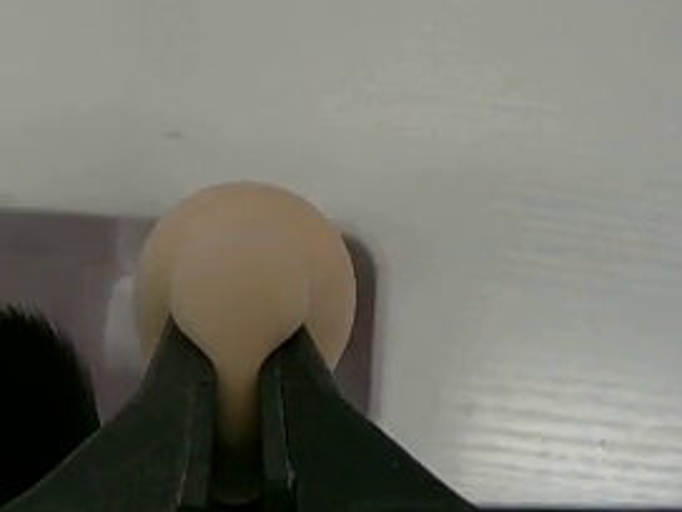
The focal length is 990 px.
Measured from the camera, pixel column 274, row 362 is 12.1 cm away.
Comparing how far pixel column 480, row 320 and pixel column 234, row 480 are from the camera, the farther is pixel column 480, row 320.
Pixel column 254, row 114 appears at a camera distance of 32.2 cm.
From the lens, pixel column 119, row 490 is about 8.2 cm away.
Measured point to point, pixel column 234, row 480 and pixel column 254, row 114 are 22.7 cm apart.
As the crow flies, pixel column 620, row 46 to pixel column 274, row 362 is 23.3 cm.
Between pixel column 399, row 79 and pixel column 480, row 320, the distance is 8.1 cm.
The distance between the lens and pixel column 399, row 79 is 32.0 cm.
